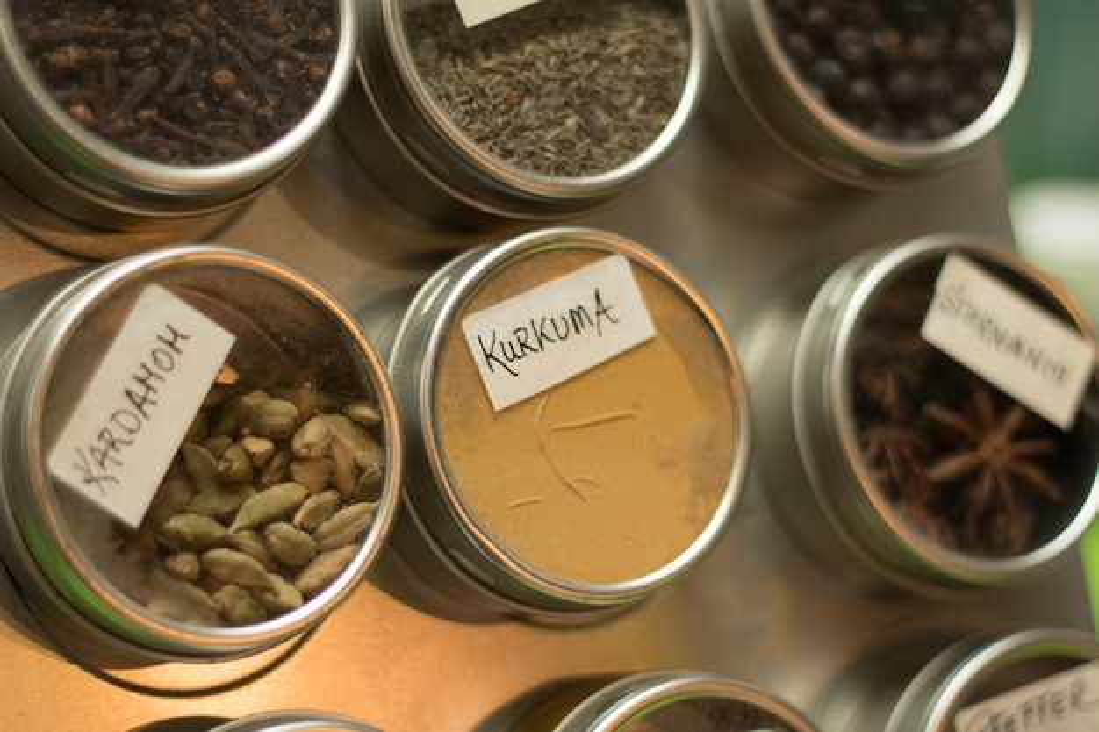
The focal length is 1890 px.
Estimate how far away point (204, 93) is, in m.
0.29
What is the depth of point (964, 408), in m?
0.36
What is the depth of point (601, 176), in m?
0.32
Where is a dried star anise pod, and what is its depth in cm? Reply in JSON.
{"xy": [992, 469], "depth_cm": 35.6}
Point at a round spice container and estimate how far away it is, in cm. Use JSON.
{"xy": [562, 425], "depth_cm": 31.8}
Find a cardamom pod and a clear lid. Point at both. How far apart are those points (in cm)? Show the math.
Cardamom pod: pixel (269, 506), depth: about 28.2 cm
Clear lid: pixel (215, 444), depth: about 28.1 cm
Gap across the image: about 1.2 cm
Depth gap = 28.2 - 28.1 = 0.1 cm
Straight-line distance = sqrt(gap across the image^2 + depth gap^2) = sqrt(1.2^2 + 0.1^2) = 1.2 cm
